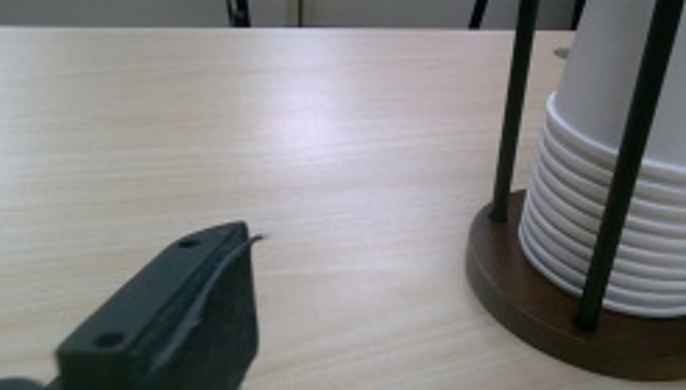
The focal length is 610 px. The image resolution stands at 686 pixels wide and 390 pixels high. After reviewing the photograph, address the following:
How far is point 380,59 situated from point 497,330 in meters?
0.297

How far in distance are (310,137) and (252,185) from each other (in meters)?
0.058

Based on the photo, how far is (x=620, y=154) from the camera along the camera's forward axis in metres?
0.154

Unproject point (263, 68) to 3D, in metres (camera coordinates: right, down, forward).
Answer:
(-0.051, -0.085, 0.419)

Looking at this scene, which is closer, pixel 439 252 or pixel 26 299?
pixel 26 299

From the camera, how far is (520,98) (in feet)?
0.695

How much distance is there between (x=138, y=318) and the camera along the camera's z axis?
0.070m

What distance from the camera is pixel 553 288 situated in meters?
0.197

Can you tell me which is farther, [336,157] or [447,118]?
[447,118]

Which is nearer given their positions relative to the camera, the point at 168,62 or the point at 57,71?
the point at 57,71

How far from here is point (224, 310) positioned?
0.281ft

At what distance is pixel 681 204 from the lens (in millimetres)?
164

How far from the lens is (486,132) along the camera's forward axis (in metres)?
0.345

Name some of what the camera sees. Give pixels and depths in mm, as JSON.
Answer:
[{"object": "two-stack cup holder", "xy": [559, 313], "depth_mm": 186}]

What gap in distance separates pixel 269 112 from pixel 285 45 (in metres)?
0.135

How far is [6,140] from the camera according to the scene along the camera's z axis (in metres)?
0.305

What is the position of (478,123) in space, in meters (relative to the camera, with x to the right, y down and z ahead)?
(0.081, -0.042, 0.356)

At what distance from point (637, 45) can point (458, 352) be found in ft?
0.345
